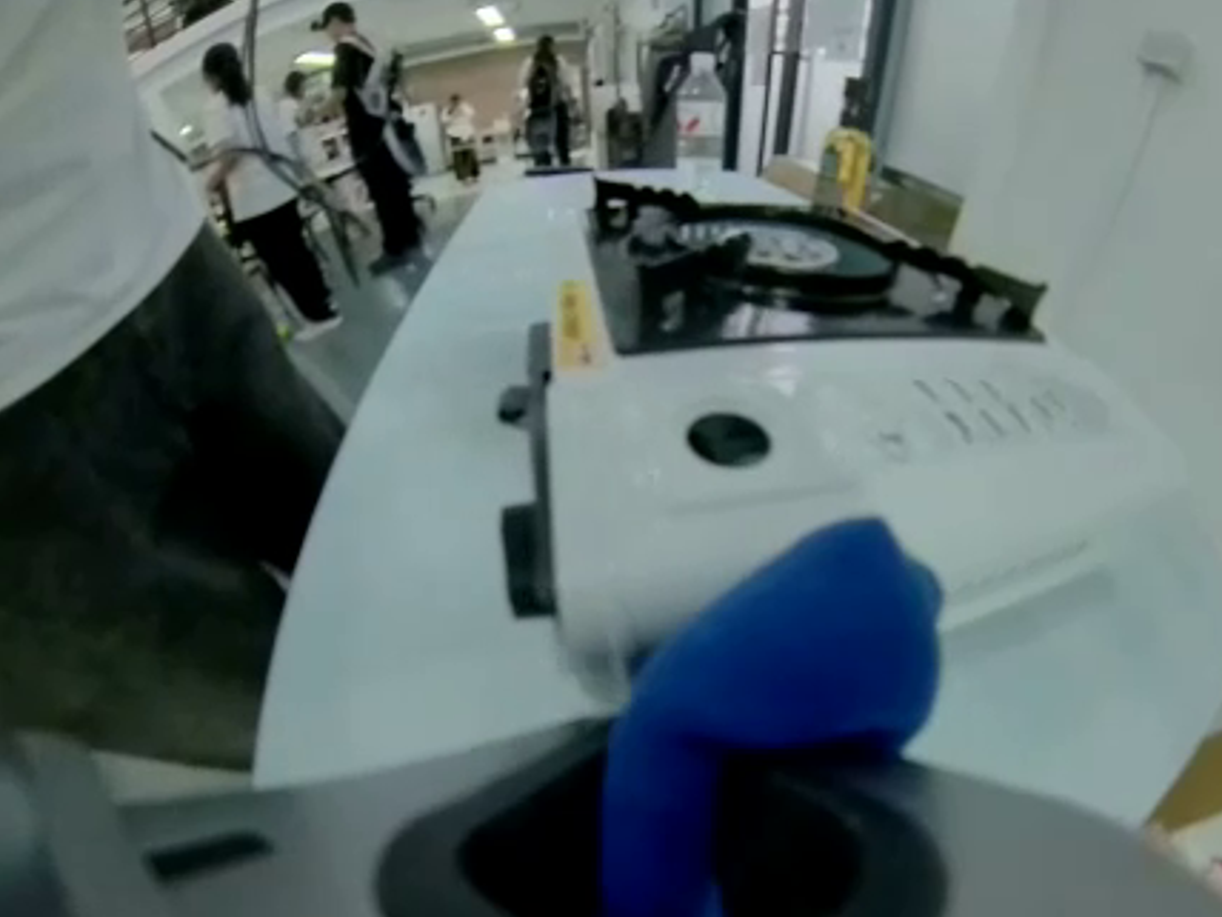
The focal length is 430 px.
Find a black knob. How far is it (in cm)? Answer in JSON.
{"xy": [729, 435], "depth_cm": 11.0}
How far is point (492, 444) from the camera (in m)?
0.227
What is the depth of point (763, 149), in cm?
220.4
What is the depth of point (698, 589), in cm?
8.4
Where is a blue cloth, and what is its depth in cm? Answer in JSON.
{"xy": [769, 649], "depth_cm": 7.9}
